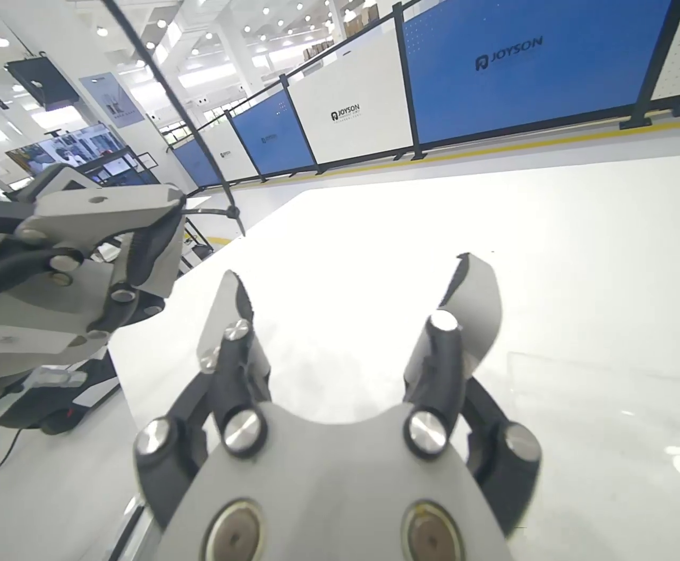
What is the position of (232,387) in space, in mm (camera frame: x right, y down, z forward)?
(-32, 34, 68)

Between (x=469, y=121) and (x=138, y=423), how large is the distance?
7.718 feet

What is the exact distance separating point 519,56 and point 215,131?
3.466 metres

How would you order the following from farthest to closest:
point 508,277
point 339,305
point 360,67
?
point 360,67 → point 339,305 → point 508,277

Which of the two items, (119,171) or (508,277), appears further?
(119,171)

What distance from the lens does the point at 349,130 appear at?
245.6 cm

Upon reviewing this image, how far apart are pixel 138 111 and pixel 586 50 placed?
15.561 ft

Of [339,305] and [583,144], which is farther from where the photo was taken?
[583,144]

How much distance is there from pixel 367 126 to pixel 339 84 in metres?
0.442

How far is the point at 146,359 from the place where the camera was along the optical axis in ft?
1.147

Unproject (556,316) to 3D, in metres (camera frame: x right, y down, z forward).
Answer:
(0.181, 0.041, 0.204)

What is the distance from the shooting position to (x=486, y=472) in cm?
6.2

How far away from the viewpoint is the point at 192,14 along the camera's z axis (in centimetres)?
410.0

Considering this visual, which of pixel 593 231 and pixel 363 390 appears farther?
pixel 593 231

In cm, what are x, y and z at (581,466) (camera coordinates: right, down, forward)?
(13.5, 11.3, 13.5)

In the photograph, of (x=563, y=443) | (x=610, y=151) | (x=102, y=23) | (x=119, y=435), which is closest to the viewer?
(x=563, y=443)

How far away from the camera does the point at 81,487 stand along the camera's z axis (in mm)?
1010

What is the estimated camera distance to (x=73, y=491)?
100.8cm

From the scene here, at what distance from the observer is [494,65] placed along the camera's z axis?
1567mm

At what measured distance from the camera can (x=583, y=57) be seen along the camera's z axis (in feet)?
4.449

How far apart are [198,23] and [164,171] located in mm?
2925

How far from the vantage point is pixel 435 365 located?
0.240 ft

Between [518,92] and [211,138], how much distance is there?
3652mm
